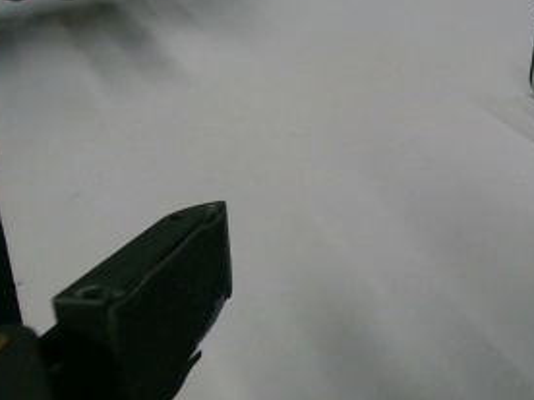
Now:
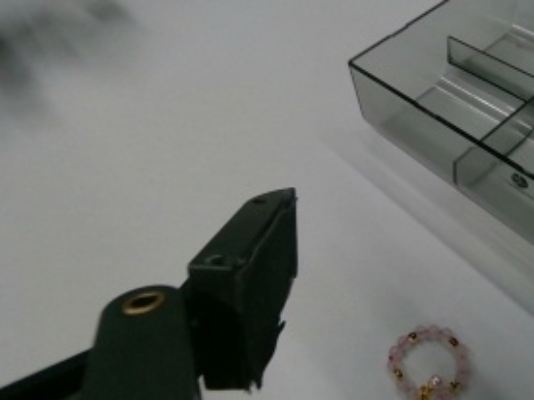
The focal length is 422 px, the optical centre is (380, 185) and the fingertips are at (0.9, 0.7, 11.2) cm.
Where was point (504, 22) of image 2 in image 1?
out of view
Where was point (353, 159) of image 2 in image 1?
[513, 123]
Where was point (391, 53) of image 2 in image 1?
out of view
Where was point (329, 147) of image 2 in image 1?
[485, 112]
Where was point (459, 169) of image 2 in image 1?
out of view
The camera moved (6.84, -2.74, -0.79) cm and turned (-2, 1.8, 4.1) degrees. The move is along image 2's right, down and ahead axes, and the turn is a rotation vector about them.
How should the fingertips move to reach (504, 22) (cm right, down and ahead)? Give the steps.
Match in image 1: out of view, so can't triangulate
Estimated depth ≈ 23.7 cm
Right of the camera = (x - centre x) · depth / focal length = (504 - 380) · 23.7 / 422 = 7.0 cm
Down from the camera = (y - centre y) · depth / focal length = (22 - 185) · 23.7 / 422 = -9.2 cm
From the fingertips = (right, down, depth) - fingertips = (7.0, -9.2, 23.7) - (0.9, 0.7, 11.2) = (6.1, -9.9, 12.5) cm
Would the fingertips close on that exact spot? no
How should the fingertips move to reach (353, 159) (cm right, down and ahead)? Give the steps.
Match in image 1: (513, 123)
Lens distortion: small
With the camera's turn undone = (513, 123) rotated by (2, -1.8, -4.1) degrees = (494, 100)
Shift in x = 494 - 353 = 141 px
Pixels from centre = 494 - 380 = 114 px
Depth = (focal length · move right - pixels from centre · move ahead) / shift = (422 · 6.84 - 114 · (-0.79)) / 141 = (2886.48 - (-90.06)) / 141 = 2976.54 / 141 = 21.1 cm
Right of the camera = (x - centre x) · depth / focal length = (353 - 380) · 21.1 / 422 = -1.4 cm
Down from the camera = (y - centre y) · depth / focal length = (159 - 185) · 21.1 / 422 = -1.3 cm
From the fingertips = (right, down, depth) - fingertips = (-1.4, -1.3, 21.1) - (0.9, 0.7, 11.2) = (-2.3, -2.0, 9.9) cm
Would the fingertips close on that exact spot? no
